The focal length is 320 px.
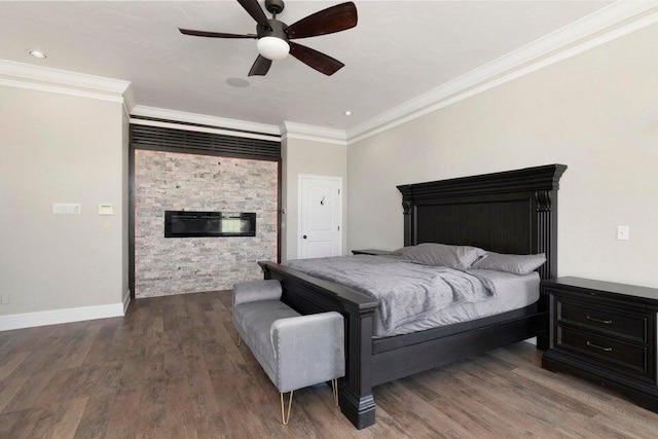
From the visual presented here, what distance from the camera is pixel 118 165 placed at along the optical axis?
408 cm

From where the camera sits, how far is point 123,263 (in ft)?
14.5

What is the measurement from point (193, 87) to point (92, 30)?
52.1 inches

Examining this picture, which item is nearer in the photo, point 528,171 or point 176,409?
point 176,409

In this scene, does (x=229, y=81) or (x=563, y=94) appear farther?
(x=229, y=81)

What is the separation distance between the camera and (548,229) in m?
3.00

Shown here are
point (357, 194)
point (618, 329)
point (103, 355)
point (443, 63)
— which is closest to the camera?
point (618, 329)

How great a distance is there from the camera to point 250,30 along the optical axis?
291cm

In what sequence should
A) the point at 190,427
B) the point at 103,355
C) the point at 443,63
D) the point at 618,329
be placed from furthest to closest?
the point at 443,63, the point at 103,355, the point at 618,329, the point at 190,427

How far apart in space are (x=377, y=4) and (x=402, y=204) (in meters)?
2.72

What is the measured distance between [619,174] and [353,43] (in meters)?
2.58

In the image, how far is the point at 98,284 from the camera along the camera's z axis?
3.99 m

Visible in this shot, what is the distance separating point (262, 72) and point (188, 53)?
105cm

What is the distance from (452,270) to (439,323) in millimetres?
654

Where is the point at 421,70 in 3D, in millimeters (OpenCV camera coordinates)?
(1055, -1709, 3619)

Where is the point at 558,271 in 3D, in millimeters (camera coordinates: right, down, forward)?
(2162, 493, 2971)

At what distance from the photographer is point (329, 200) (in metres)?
6.07

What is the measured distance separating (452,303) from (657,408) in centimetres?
135

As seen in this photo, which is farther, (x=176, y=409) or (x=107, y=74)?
(x=107, y=74)

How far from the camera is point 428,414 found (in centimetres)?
202

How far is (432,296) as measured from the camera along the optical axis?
89.0 inches

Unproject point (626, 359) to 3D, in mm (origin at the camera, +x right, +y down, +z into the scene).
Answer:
(2064, 969, 2189)

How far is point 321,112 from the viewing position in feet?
16.6
